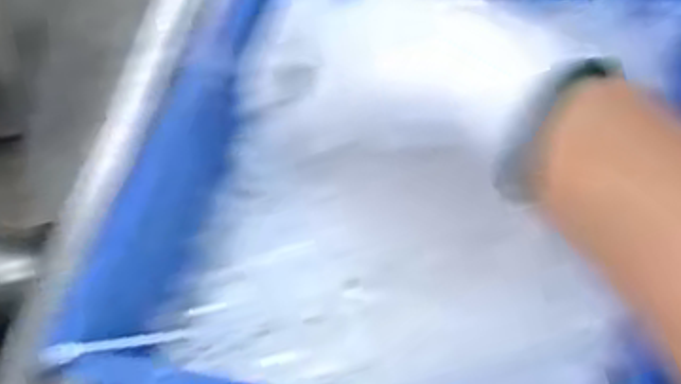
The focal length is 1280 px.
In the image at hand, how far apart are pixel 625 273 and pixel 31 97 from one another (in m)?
0.402

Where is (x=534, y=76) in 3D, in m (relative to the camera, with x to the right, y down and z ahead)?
(0.063, -0.038, 0.414)

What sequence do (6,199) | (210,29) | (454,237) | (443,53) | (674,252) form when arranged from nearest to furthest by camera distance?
(674,252) → (443,53) → (454,237) → (210,29) → (6,199)

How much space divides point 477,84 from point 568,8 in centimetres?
18.9

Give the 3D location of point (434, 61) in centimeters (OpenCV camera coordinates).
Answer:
(3.2, -4.5, 43.6)

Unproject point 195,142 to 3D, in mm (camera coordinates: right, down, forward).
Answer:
(-60, -21, 538)

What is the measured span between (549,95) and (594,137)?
0.024 meters

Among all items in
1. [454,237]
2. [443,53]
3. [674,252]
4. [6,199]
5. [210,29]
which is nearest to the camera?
[674,252]

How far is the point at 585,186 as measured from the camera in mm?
400

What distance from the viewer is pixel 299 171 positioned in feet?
1.742

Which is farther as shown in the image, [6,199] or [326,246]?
[6,199]

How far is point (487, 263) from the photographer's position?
50.1 cm

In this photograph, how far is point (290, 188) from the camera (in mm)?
530

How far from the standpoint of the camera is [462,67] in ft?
1.407

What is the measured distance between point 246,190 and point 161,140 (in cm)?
4.2

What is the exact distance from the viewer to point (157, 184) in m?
0.538

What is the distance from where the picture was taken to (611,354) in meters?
0.471

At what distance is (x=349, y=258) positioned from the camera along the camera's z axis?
1.690ft

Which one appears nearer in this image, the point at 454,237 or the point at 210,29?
the point at 454,237

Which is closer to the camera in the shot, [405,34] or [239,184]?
[405,34]

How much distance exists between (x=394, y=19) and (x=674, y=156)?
4.69 inches

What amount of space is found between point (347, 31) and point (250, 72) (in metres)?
0.059

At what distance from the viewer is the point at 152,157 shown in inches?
21.22
